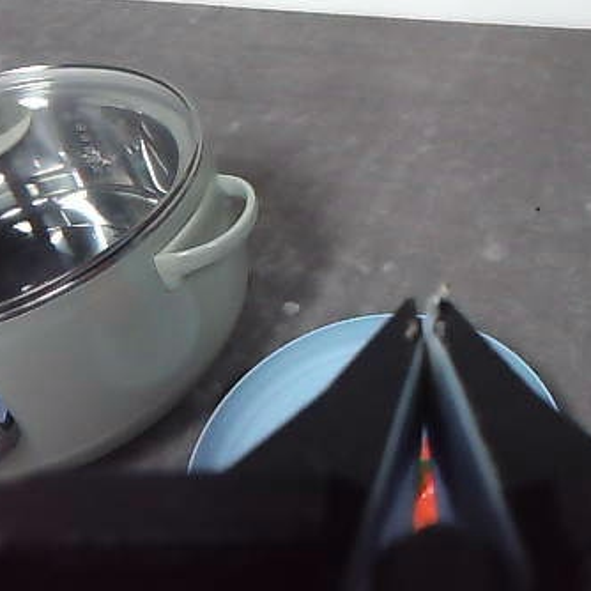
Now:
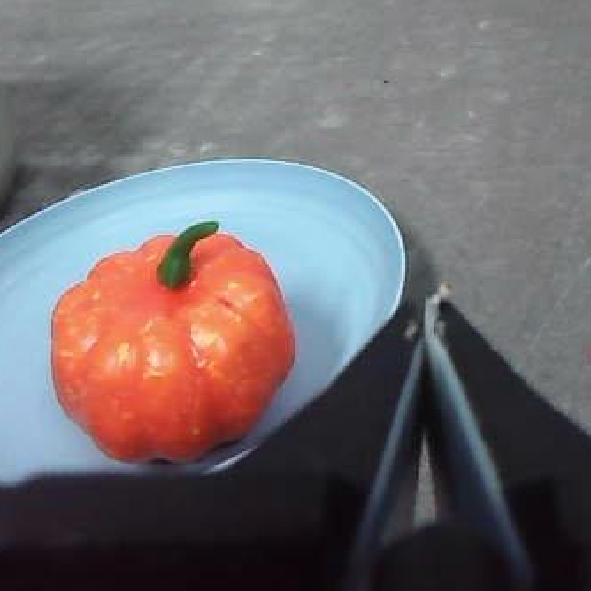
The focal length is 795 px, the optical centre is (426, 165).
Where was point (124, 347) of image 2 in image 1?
hidden
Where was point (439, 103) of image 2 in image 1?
[587, 246]
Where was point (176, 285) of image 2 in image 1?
hidden
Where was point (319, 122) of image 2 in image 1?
[482, 252]
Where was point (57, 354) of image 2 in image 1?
hidden
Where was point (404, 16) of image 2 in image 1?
[552, 121]
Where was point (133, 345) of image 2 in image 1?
hidden
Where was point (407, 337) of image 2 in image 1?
on the gripper
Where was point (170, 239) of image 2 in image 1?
hidden
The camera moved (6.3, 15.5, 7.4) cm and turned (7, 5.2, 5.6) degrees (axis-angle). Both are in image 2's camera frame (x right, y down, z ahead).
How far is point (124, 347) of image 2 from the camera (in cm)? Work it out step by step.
Same point in image 1: hidden, so can't triangulate
Depth by eye ≈ 24.6 cm
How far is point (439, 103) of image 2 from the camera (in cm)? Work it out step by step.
Same point in image 1: (587, 246)
Lens distortion: small
Corrected for the turn = (587, 246) rotated by (-7, -5.2, -5.6) degrees = (527, 331)
Parallax in y = 331 - 103 = 228 px
Pixels from centre = 331 - 165 = 166 px
Depth = (focal length × move down - pixels from centre × move ahead) / parallax = (795 × 15.5 - 166 × 7.4) / 228 = (12322.5 - 1228.4) / 228 = 11094.1 / 228 = 48.7 cm
